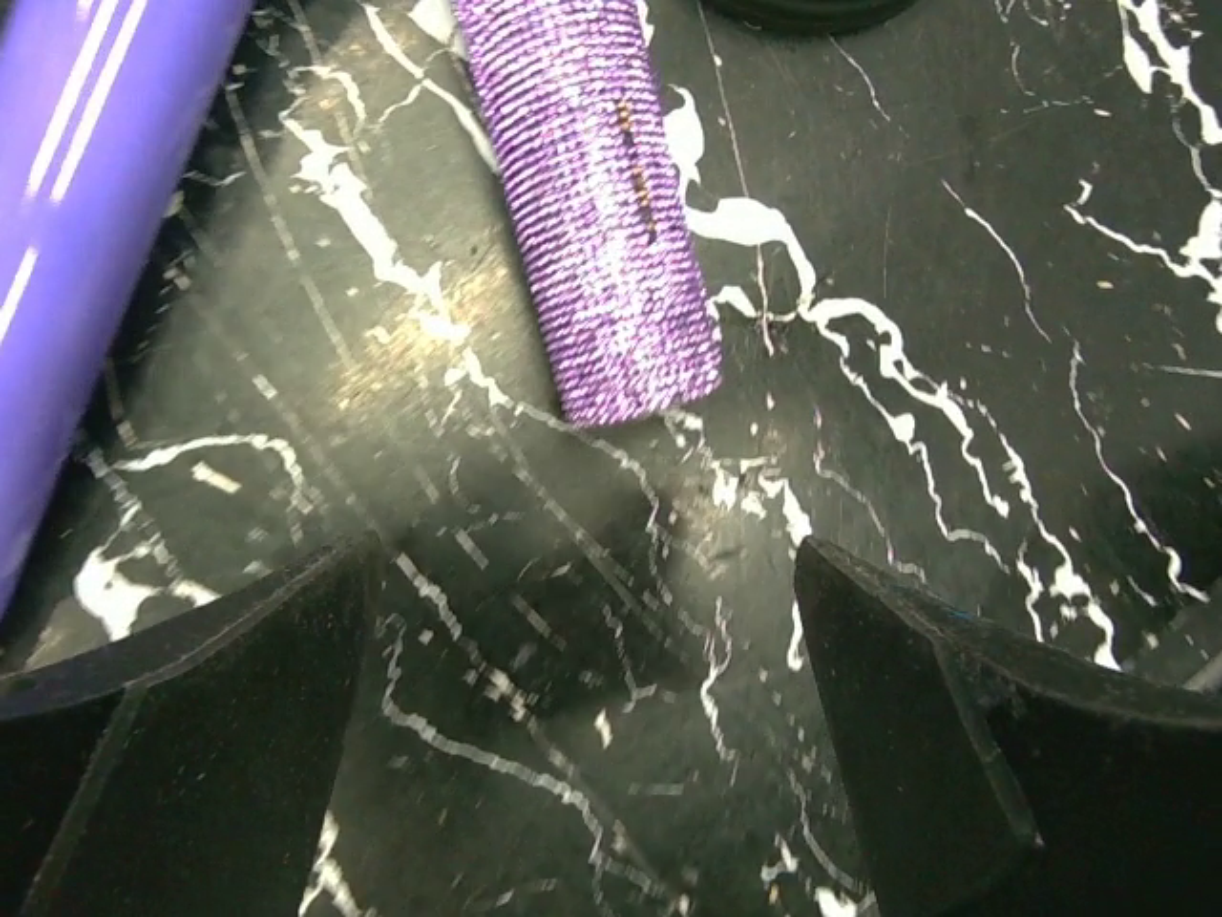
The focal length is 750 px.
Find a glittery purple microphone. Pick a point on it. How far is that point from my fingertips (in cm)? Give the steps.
Where the fingertips would meet: pixel (587, 556), depth ≈ 14.9 cm
Glittery purple microphone: pixel (566, 86), depth ≈ 15.1 cm
Ahead = object depth − fingertip depth = 15.1 − 14.9 = 0.2 cm
Right of the fingertips ≈ -0.4 cm
Down from the fingertips ≈ -9.5 cm
Straight-line distance = √(ahead² + right² + down²) = √(0.2² + (-0.4)² + (-9.5)²) = 9.5 cm
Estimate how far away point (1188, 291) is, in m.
0.217
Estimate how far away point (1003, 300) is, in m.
0.208
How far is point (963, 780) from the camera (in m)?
0.084
